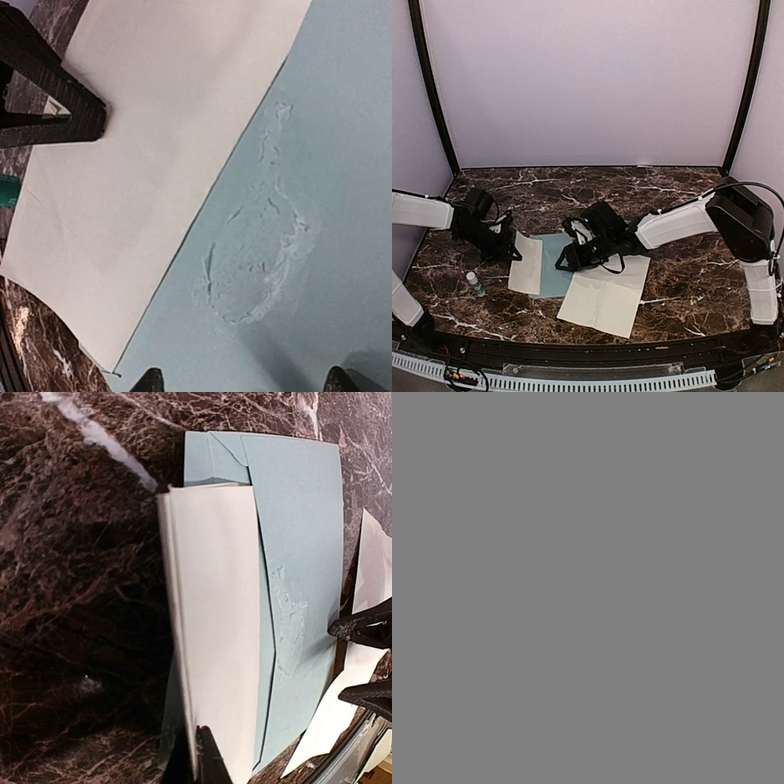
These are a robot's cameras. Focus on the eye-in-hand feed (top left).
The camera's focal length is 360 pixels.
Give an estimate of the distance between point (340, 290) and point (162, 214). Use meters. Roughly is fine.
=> About 0.08 m apart.
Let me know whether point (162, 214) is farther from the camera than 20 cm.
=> no
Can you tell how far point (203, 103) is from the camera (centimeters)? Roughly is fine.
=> The camera is 14 cm from point (203, 103).
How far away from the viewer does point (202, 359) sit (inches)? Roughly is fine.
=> About 5 in.
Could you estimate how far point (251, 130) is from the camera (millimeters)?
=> The depth is 123 mm.
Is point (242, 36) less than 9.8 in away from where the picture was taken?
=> yes
